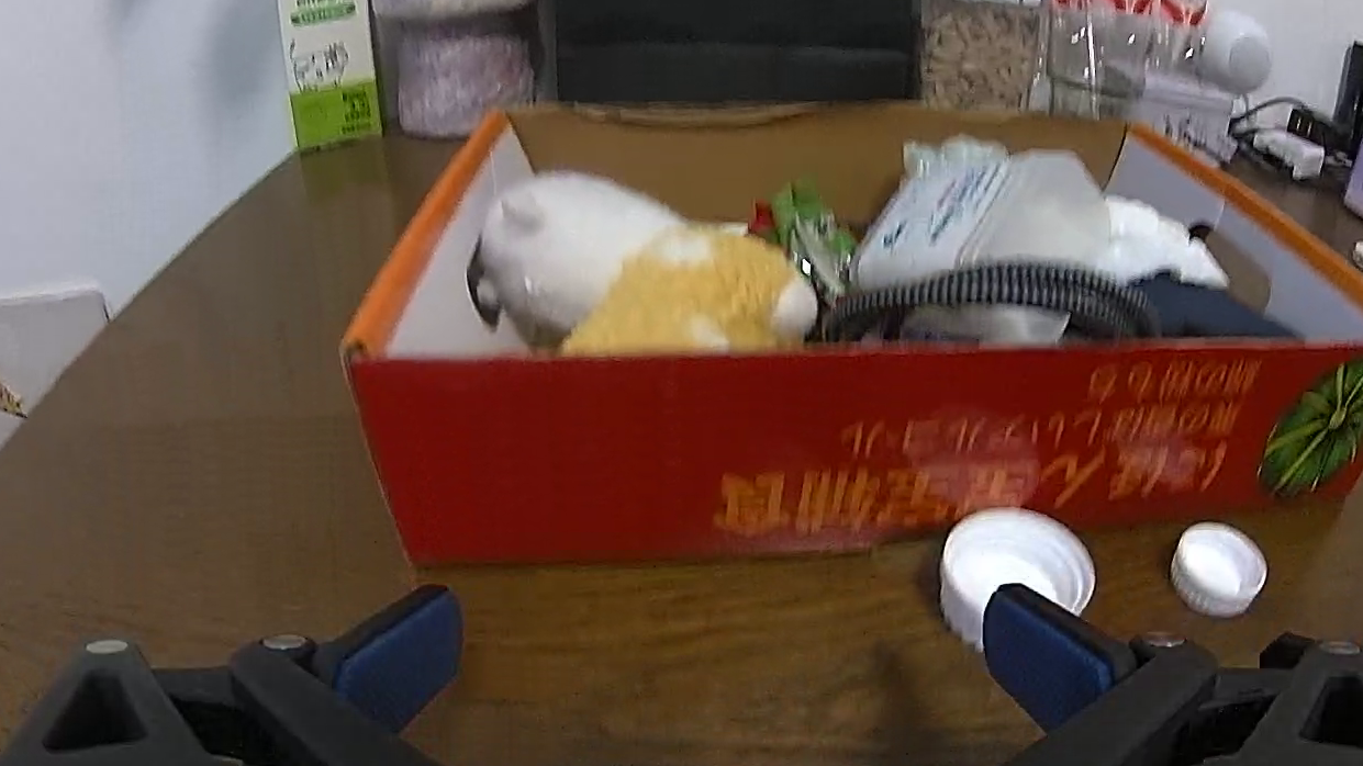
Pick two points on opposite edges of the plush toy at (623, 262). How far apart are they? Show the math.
True size ≈ 10.6 cm
Opposite edges: (479, 262), (790, 262)
Size in pixels = 790 - 479 = 311 px
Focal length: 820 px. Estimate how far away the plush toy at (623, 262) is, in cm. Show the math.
Depth = focal length · true size / size in pixels = 820 · 10.6 / 311 = 27.9 cm
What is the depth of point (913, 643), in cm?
20.1
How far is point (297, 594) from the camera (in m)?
0.21
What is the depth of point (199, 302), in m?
0.36
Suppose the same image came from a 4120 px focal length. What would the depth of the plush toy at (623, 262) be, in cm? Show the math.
Depth = focal length · true size / size in pixels = 4120 · 10.6 / 311 = 140.4 cm
